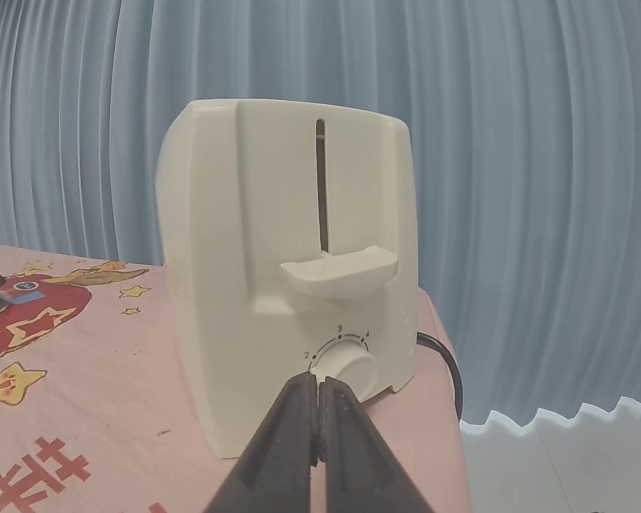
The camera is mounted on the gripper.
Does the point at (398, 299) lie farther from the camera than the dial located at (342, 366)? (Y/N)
Y

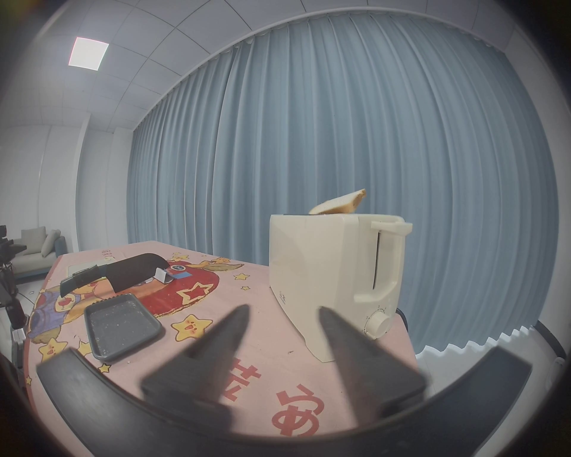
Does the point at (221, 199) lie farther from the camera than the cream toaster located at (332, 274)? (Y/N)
Y

